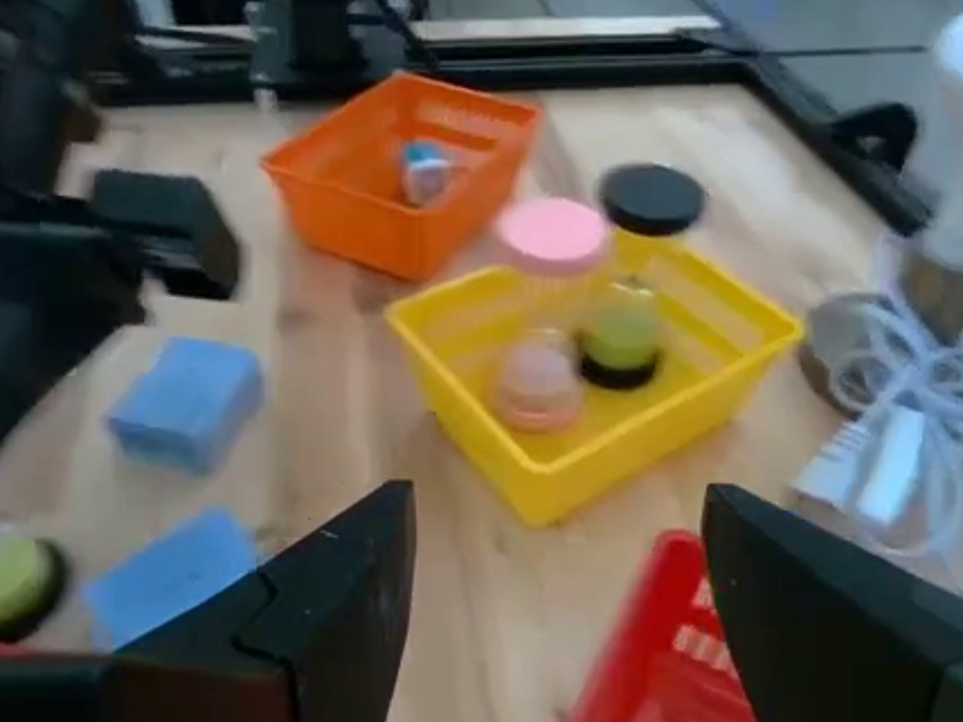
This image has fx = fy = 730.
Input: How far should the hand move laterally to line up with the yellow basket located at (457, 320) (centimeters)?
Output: 2.6 left
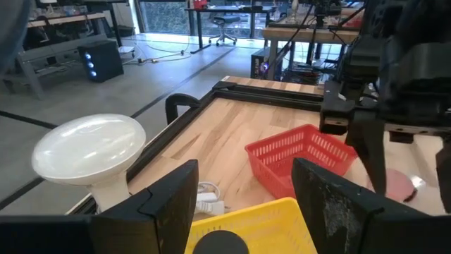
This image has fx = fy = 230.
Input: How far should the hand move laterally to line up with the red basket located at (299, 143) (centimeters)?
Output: 12.9 right
